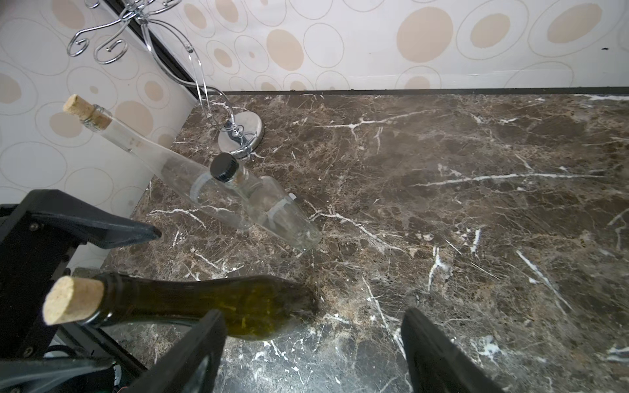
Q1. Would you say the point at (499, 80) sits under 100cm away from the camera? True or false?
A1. true

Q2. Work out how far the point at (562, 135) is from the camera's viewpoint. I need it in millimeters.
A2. 384mm

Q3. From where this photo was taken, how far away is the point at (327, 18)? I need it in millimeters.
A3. 481mm

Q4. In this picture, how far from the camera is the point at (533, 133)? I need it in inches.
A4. 15.7in

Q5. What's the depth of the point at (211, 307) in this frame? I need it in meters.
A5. 0.196m

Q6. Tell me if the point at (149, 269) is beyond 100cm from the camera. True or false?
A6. false

